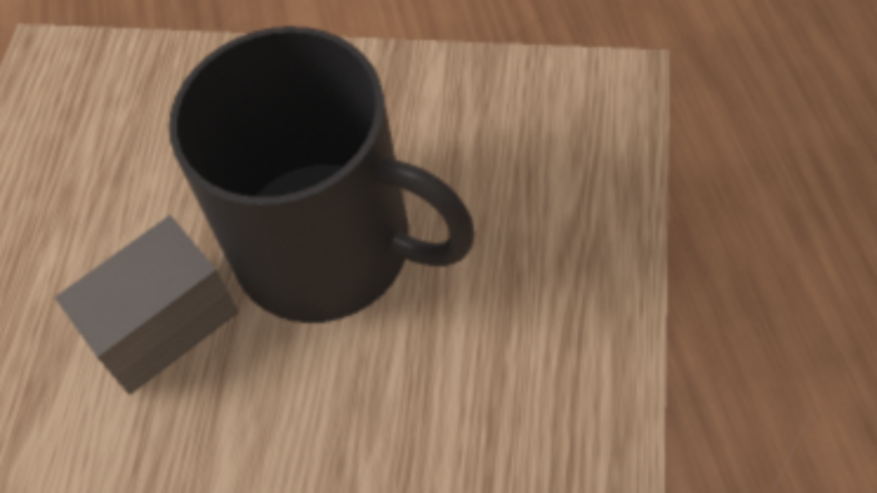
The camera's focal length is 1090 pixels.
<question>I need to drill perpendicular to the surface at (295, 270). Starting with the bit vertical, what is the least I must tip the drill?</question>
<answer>90 degrees</answer>
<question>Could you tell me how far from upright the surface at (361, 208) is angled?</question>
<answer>0 degrees</answer>
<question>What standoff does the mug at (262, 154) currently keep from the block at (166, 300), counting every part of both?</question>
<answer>0.7 cm</answer>
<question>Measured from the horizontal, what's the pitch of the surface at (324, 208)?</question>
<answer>90 degrees</answer>
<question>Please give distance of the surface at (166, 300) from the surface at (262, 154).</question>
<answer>8.5 cm</answer>
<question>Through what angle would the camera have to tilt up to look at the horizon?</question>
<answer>61 degrees</answer>
